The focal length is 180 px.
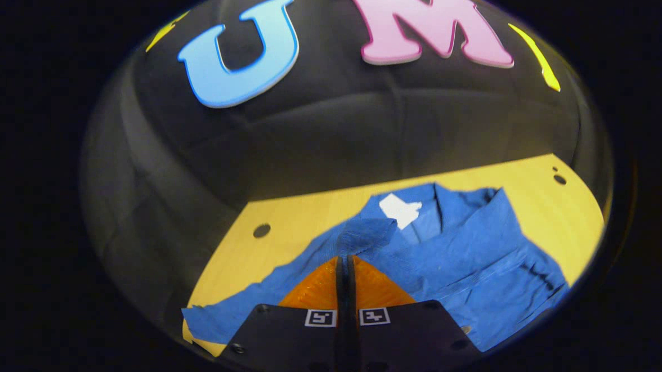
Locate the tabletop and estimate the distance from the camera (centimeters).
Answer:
[293, 215], 45.6 centimeters

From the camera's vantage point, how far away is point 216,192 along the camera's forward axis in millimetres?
550

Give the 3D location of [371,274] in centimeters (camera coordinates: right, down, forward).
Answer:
(2.7, 6.8, 10.5)

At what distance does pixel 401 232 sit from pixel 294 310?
28.0cm

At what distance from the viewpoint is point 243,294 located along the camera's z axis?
263mm

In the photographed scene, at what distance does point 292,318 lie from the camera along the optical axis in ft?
0.194

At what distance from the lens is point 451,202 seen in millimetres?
308

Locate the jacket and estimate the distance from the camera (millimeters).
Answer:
[462,259], 197 millimeters

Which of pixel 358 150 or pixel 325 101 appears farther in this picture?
pixel 358 150

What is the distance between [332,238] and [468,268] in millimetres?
256

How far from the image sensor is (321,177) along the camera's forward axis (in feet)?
1.536

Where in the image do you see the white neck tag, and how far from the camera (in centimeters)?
[400,208], 35.4 centimeters

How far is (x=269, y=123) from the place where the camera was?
364 millimetres

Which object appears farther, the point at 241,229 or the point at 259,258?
the point at 241,229

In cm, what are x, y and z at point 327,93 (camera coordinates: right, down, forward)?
(-0.8, -20.6, 30.8)

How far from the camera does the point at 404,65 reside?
24.2cm

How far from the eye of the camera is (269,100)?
1.066 ft

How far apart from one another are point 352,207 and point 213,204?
1.694 feet

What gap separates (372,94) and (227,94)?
31.7 cm

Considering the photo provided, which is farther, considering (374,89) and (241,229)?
(241,229)
